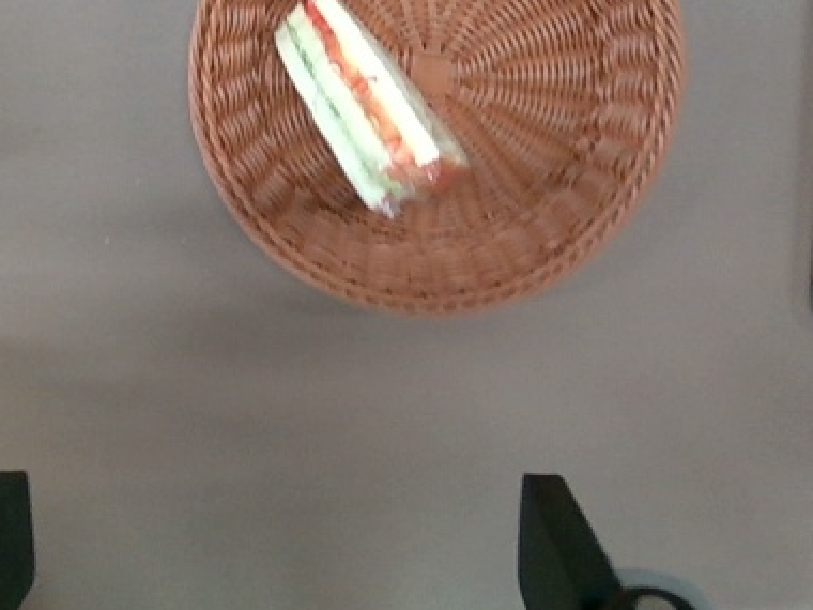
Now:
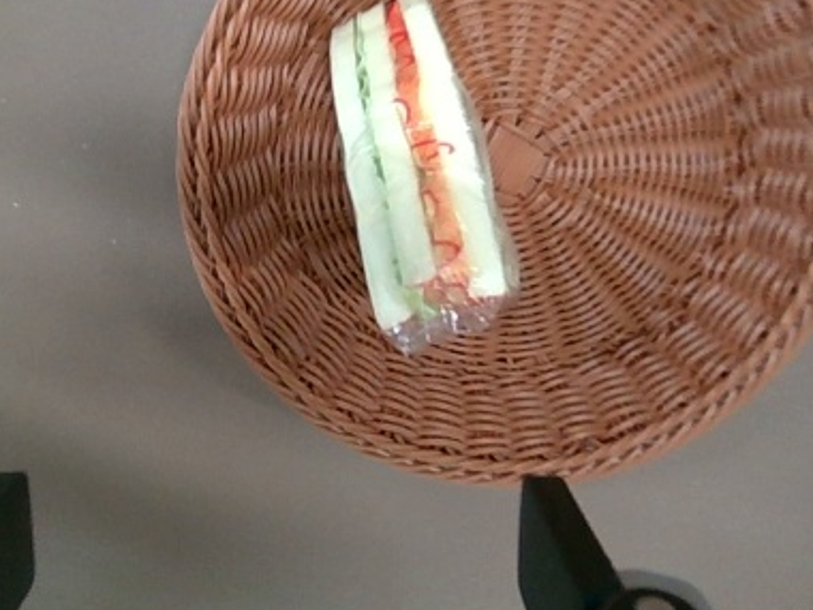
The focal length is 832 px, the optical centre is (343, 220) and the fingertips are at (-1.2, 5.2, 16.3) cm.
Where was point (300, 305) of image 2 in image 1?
[326, 230]
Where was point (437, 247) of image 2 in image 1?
[387, 143]
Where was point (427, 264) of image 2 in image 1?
[383, 155]
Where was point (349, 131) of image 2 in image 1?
[307, 94]
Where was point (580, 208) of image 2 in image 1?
[493, 88]
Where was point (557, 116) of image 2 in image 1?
[449, 31]
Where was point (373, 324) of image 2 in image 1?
[383, 226]
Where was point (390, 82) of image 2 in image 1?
[322, 52]
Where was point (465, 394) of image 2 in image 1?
[467, 251]
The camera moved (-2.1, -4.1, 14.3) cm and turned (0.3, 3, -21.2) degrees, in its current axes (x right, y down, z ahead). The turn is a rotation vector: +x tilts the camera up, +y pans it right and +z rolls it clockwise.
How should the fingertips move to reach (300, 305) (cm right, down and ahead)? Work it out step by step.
Same point in image 1: (326, 230)
Lens distortion: small
Corrected for the turn = (326, 230) rotated by (-0.3, -3, 21.2) degrees = (280, 219)
Disparity in y = 219 - 305 = -86 px
Pixels from centre = 219 - 220 = -1 px
Depth = (focal length * move down - pixels from centre * move ahead) / disparity = (832 * (-4.1) - (-1) * 14.3) / (-86) = (-3411.2 - (-14.3)) / (-86) = -3396.9 / (-86) = 39.5 cm
Right of the camera = (x - centre x) * depth / focal length = (300 - 343) * 39.5 / 832 = -2.0 cm
Down from the camera = (y - centre y) * depth / focal length = (305 - 220) * 39.5 / 832 = 4.0 cm
From the fingertips = (right, down, depth) - fingertips = (-2.0, 4.0, 39.5) - (-1.2, 5.2, 16.3) = (-0.8, -1.2, 23.2) cm
Would the fingertips close on that exact spot? no
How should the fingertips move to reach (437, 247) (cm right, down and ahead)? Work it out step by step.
Same point in image 1: (387, 143)
Lens distortion: small
Corrected for the turn = (387, 143) rotated by (-0.3, -3, 21.2) degrees = (368, 161)
Disparity in y = 161 - 247 = -86 px
Pixels from centre = 161 - 220 = -59 px
Depth = (focal length * move down - pixels from centre * move ahead) / disparity = (832 * (-4.1) - (-59) * 14.3) / (-86) = (-3411.2 - (-843.7)) / (-86) = -2567.5 / (-86) = 29.9 cm
Right of the camera = (x - centre x) * depth / focal length = (437 - 343) * 29.9 / 832 = 3.4 cm
Down from the camera = (y - centre y) * depth / focal length = (247 - 220) * 29.9 / 832 = 1.0 cm
From the fingertips = (right, down, depth) - fingertips = (3.4, 1.0, 29.9) - (-1.2, 5.2, 16.3) = (4.6, -4.2, 13.6) cm
Would the fingertips close on that exact spot? no
